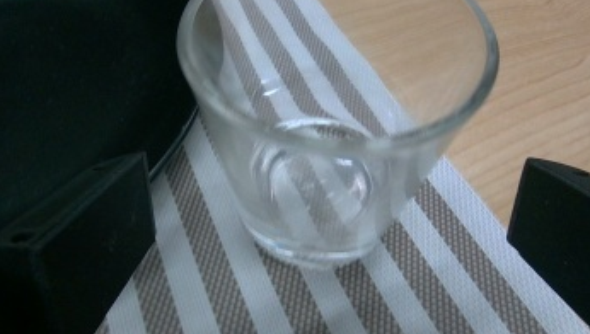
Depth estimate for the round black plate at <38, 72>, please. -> Close to 7.3 inches.
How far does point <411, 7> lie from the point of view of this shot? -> I'd say 4.4 inches.
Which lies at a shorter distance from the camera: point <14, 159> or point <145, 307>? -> Point <145, 307> sits closer.
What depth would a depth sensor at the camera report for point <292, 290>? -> Its depth is about 5.4 inches.
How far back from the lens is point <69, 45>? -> 7.7 inches.
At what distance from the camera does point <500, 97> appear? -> 7.4 inches or so.
